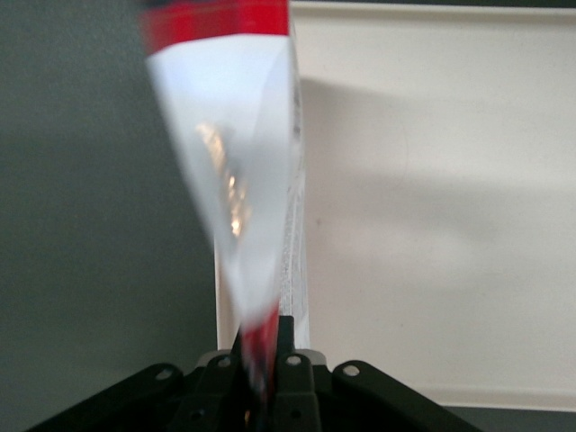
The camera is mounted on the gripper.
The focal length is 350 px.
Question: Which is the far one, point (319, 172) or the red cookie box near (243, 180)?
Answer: point (319, 172)

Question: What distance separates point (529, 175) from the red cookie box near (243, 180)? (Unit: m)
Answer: 0.197

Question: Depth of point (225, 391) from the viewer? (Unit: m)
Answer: 0.098

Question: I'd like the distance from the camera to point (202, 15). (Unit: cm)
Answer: 11.2

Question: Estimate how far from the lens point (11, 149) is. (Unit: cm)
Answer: 22.7

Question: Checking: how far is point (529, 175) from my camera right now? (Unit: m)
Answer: 0.222

